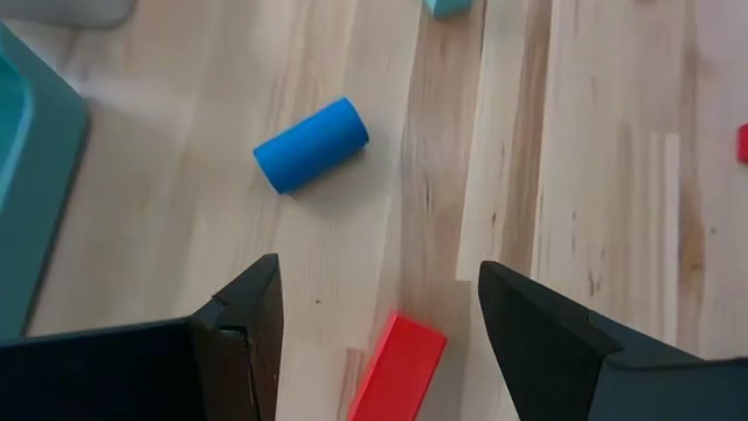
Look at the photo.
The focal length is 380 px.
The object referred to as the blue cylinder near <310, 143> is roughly 0.060 m long.
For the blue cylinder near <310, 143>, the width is 0.032 m.
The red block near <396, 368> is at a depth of 0.189 m.
